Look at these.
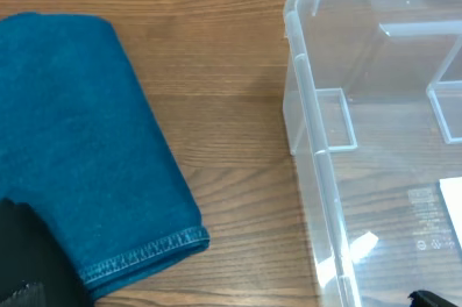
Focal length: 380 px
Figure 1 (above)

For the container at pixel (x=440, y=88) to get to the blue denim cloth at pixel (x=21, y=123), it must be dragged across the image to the left.
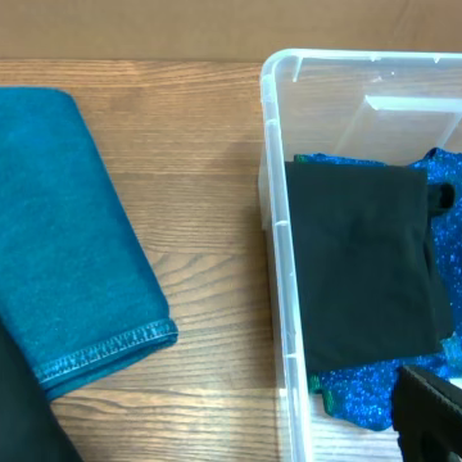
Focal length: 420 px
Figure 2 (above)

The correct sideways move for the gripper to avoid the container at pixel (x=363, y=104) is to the left.
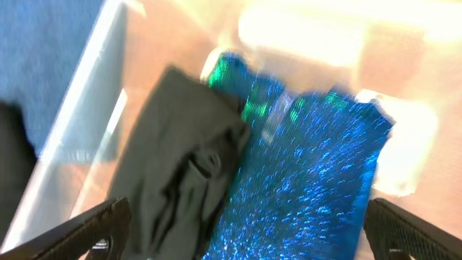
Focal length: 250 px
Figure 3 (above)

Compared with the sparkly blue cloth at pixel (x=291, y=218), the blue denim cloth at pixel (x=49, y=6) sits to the left in the photo.
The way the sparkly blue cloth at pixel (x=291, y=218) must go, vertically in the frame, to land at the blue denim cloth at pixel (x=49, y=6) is up.
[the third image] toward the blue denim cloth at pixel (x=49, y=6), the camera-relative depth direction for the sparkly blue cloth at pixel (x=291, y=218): farther
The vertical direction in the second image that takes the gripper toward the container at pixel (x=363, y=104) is up.
